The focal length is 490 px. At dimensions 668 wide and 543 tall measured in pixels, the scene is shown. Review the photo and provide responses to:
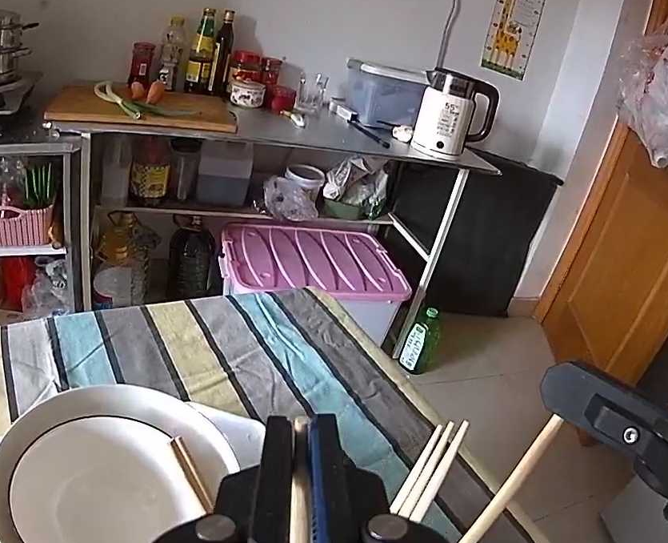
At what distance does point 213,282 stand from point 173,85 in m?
0.623

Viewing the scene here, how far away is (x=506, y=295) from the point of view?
2.074 m

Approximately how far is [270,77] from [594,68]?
1260 mm

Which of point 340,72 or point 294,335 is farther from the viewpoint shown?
point 340,72

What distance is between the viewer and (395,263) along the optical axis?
1.699 m

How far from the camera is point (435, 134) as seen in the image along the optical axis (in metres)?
1.267

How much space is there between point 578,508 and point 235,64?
5.517ft

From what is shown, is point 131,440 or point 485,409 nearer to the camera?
point 131,440

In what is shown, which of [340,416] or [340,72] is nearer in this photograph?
[340,416]

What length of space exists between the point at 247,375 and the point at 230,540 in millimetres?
391

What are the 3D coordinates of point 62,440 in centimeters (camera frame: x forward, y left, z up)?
(25.7, 16.6, -10.3)

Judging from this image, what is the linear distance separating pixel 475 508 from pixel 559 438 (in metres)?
1.348

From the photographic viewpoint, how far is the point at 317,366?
490 mm

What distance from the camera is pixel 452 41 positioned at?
1591 millimetres

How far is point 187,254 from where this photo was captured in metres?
1.517

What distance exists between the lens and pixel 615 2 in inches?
58.15

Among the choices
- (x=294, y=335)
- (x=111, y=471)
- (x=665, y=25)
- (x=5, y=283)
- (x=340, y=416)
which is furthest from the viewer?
(x=665, y=25)

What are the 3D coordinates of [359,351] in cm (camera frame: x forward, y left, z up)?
(52.7, -2.8, -8.7)

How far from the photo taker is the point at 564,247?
2027 mm

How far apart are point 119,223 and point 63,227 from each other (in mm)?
385

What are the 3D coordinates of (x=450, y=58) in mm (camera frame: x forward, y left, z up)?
(1624, -428, 765)

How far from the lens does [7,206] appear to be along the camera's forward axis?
92.1 centimetres

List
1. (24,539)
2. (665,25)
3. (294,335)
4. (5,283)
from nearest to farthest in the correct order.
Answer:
(24,539) → (294,335) → (5,283) → (665,25)
